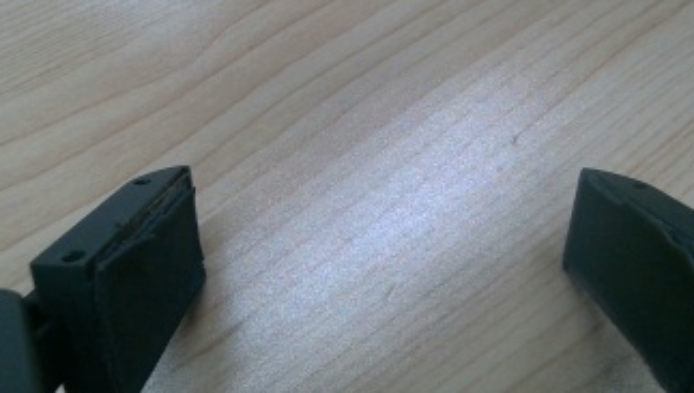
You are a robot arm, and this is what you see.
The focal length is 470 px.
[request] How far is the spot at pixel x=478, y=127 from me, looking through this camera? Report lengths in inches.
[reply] 4.6 in
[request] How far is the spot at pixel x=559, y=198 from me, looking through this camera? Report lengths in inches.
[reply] 4.3 in
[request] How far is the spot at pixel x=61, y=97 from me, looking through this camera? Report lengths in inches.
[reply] 4.8 in
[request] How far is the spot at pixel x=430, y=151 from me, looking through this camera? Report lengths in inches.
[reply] 4.5 in
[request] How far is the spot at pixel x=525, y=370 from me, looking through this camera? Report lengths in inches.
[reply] 3.7 in
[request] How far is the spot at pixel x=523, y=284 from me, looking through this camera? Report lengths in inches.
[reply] 4.0 in
